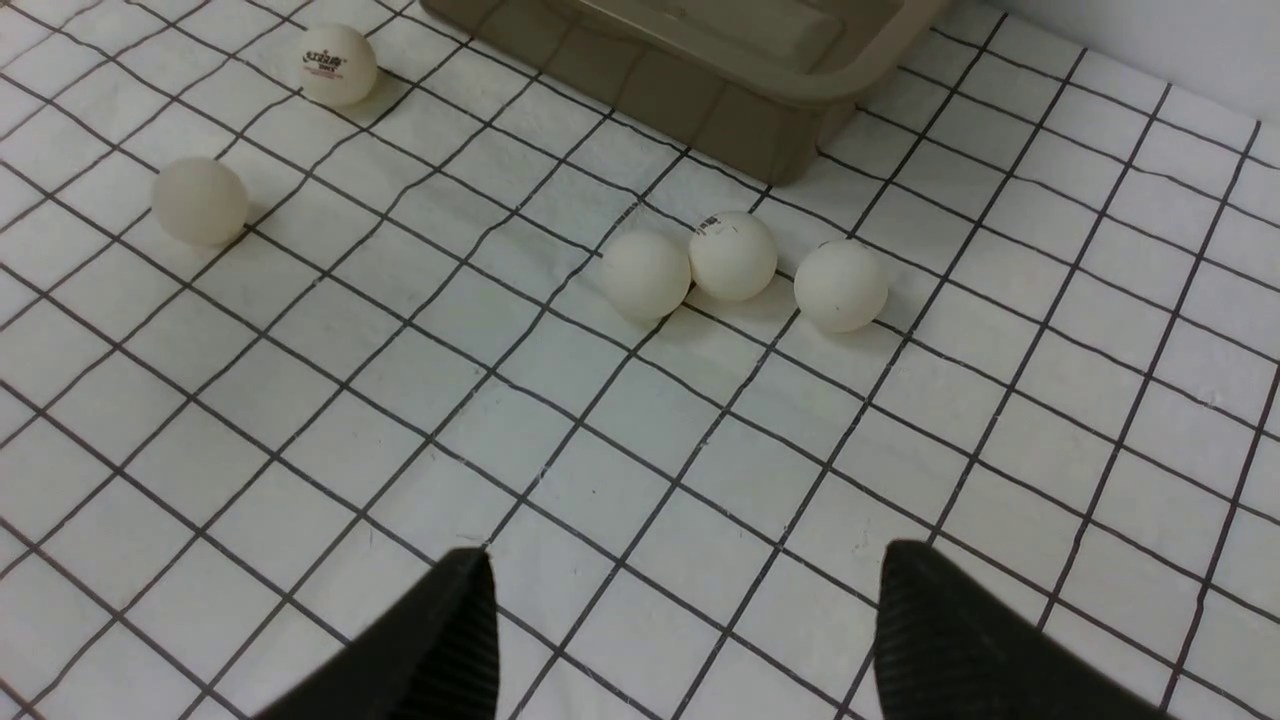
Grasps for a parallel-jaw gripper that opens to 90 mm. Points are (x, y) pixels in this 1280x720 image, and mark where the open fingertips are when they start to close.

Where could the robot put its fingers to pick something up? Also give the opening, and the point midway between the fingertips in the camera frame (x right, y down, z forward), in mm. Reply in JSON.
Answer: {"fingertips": [[830, 237], [838, 376]], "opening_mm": 76, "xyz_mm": [78, -32, 403]}

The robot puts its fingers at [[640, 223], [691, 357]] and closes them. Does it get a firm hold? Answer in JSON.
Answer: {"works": true}

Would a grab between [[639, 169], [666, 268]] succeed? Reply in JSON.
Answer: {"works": false, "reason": "finger_hits_object"}

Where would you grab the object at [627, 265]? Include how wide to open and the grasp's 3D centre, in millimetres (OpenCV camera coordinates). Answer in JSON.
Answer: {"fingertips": [[591, 308], [779, 258]], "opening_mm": 90, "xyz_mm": [13, -42, 407]}

